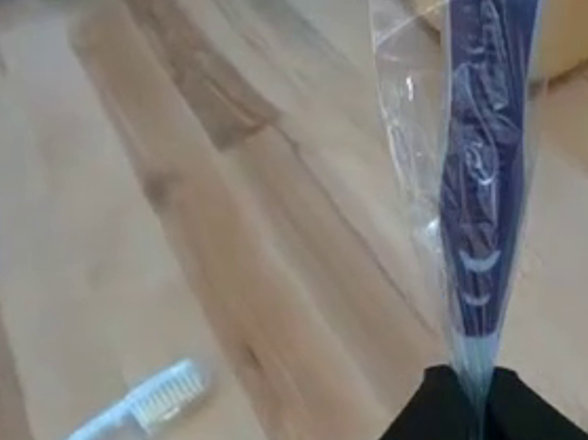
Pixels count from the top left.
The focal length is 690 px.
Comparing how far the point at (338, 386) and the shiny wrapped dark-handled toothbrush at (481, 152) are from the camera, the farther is the point at (338, 386).
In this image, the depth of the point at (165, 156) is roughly 15.3 inches.
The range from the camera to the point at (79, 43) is 19.3 inches.
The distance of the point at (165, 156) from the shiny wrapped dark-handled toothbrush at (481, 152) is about 12.2 inches.
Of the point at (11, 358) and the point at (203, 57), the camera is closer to the point at (11, 358).
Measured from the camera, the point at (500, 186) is 3.7 inches away.
